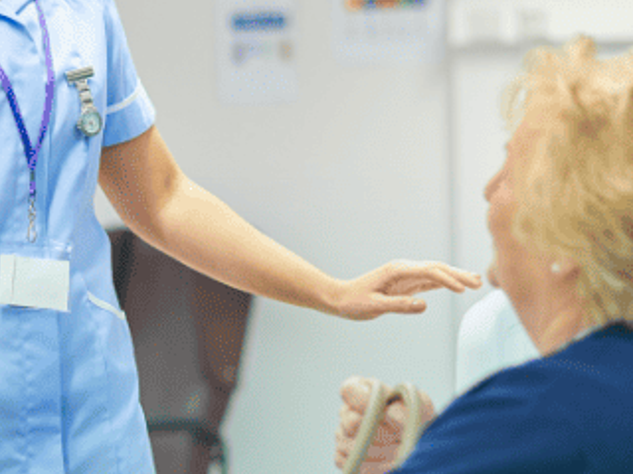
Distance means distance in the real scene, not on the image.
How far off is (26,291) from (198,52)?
11.6ft

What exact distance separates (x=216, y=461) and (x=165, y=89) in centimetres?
119

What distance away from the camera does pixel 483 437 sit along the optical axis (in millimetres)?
1016

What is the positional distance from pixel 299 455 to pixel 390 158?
946 millimetres

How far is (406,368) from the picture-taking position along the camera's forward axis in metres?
4.89

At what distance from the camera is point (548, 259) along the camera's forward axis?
115 centimetres

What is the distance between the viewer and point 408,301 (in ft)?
5.25

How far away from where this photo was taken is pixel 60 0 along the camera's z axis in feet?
5.13

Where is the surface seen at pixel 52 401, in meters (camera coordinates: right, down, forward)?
(-0.25, 0.15, 1.46)

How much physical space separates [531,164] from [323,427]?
3.80 metres

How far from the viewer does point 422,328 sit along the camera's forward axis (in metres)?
4.88

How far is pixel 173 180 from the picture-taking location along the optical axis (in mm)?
1737

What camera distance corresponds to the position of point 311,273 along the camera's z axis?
165 cm

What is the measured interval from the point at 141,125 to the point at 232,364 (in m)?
2.88

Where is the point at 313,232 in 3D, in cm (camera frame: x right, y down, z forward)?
(-1, -1, 487)

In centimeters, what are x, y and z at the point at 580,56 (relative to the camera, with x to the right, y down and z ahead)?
(18, -13, 115)

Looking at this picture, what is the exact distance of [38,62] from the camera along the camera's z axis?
58.7 inches

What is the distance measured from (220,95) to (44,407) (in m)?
3.51
